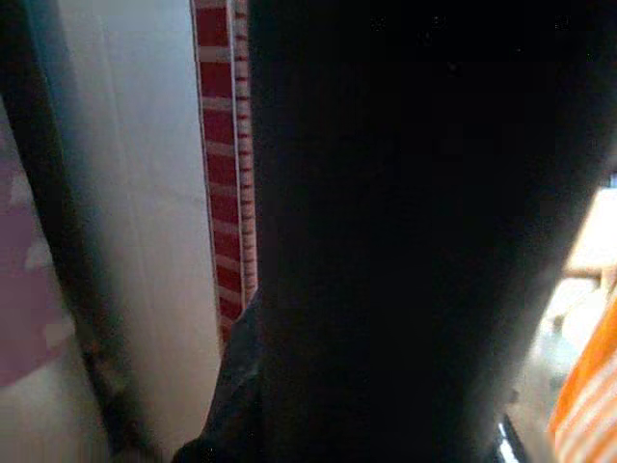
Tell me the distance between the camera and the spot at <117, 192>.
23.0 in

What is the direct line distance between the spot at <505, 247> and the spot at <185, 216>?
19.1 in

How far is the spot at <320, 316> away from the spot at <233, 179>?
14.7 in

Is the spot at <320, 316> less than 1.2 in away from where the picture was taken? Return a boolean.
false

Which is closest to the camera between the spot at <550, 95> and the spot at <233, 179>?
the spot at <550, 95>

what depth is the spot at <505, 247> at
2.1 in

